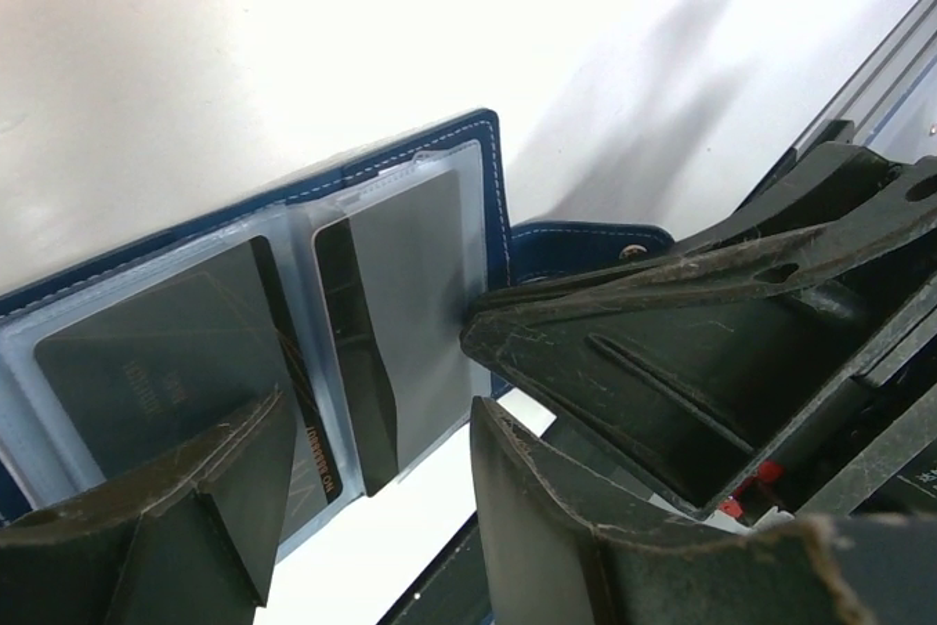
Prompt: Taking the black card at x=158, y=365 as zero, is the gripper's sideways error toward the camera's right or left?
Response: Right.

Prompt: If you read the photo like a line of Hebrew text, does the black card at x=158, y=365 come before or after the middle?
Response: After.

